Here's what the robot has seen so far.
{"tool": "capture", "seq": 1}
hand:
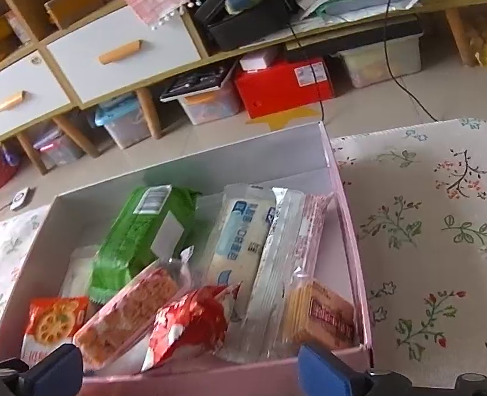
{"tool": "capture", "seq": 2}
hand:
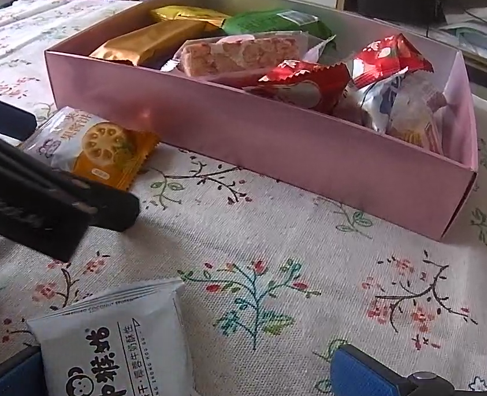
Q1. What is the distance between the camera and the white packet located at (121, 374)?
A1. 0.111 m

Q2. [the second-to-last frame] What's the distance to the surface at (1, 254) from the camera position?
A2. 0.427 m

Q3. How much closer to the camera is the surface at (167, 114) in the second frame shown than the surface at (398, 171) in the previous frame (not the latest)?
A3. 0.091 m

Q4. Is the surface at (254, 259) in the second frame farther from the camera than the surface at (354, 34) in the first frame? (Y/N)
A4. N

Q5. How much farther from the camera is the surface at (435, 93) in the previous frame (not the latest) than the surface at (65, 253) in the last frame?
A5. 0.813 m

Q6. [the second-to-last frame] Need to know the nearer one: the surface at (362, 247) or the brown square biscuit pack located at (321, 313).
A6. The brown square biscuit pack located at (321, 313)

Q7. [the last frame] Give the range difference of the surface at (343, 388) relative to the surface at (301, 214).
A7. -0.092 m

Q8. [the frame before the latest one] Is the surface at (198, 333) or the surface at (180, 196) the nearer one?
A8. The surface at (198, 333)

